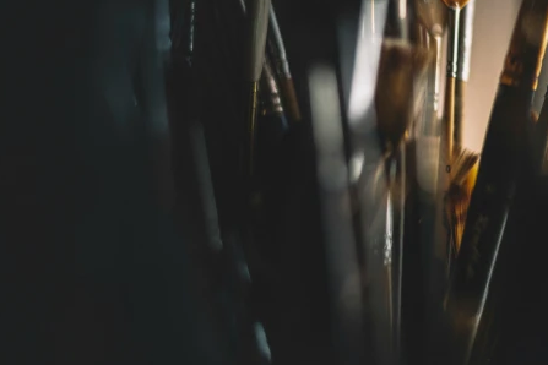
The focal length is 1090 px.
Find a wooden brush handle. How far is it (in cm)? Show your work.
Location: (459, 113)
Edge pixels: (457, 148), (459, 80)
Apparent size = sqrt((459 - 457)^2 + (148 - 80)^2) = 68 px
Physical size: about 2.3 cm
Distance from the camera = focal length * physical size / apparent size = 1090 * 2.3 / 68 = 36.9 cm
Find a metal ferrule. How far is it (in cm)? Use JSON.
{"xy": [465, 39], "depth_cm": 36.7}
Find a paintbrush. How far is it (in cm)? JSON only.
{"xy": [362, 21], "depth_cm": 34.0}
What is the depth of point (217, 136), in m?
0.331
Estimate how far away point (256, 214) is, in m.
0.319
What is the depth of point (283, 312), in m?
0.308
